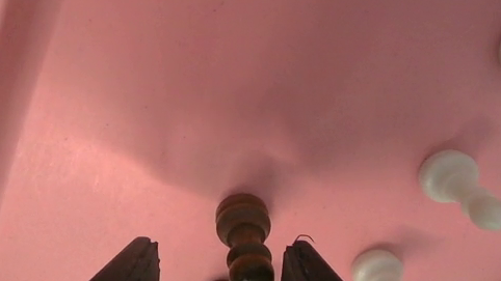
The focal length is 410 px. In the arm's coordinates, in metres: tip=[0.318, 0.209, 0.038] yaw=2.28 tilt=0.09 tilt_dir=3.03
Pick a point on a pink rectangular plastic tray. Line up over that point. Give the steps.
Pink rectangular plastic tray: at (281, 35)
Going straight down, the gripper lands at: (222, 232)
Offset right in the picture ≈ 0.015 m
Offset up in the picture ≈ 0.049 m
Picture right, in the arm's axes = (cos(yaw), sin(yaw)) = (cos(2.28), sin(2.28)) = (-0.651, 0.759)
Picture up, in the arm's axes = (-sin(yaw), cos(yaw)) = (-0.759, -0.651)
Move = offset right × picture right + offset up × picture up = 0.015 × (-0.651, 0.759) + 0.049 × (-0.759, -0.651) = (-0.047, -0.021) m
Target = tip + move = (0.318, 0.209) + (-0.047, -0.021) = (0.271, 0.188) m
Length of the move = √((-0.047)² + (-0.021)²) = 0.051 m
Lined up before the move (within 0.02 m)? 0.051 ≥ 0.02, so no
